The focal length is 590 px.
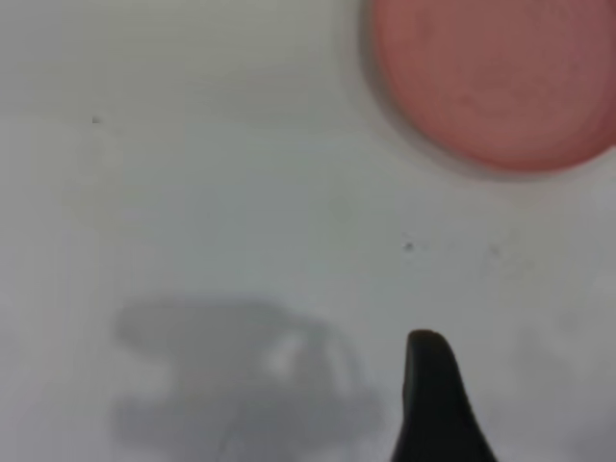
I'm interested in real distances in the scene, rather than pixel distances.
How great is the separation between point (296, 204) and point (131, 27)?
0.158m

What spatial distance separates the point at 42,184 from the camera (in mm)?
365

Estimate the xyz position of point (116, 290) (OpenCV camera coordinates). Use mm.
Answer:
(-120, 32, 361)

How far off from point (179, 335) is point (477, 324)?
7.50 inches

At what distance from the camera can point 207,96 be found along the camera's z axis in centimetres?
38.6

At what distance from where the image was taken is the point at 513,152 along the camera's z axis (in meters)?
0.403

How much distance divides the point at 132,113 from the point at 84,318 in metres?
0.132

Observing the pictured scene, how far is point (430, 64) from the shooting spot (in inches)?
16.00

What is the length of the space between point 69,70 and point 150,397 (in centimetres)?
21.1

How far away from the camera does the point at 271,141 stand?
15.23 inches

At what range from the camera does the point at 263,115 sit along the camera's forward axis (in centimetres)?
38.9

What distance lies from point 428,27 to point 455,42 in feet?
0.071

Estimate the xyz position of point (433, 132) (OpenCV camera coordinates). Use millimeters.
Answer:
(79, -71, 395)

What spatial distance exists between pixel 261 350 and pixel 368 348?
68 mm

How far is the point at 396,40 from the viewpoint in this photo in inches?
15.93

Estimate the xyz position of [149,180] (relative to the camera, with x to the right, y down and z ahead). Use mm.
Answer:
(-104, -36, 373)

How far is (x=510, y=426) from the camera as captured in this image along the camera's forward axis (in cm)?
37.9

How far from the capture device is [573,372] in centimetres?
38.9
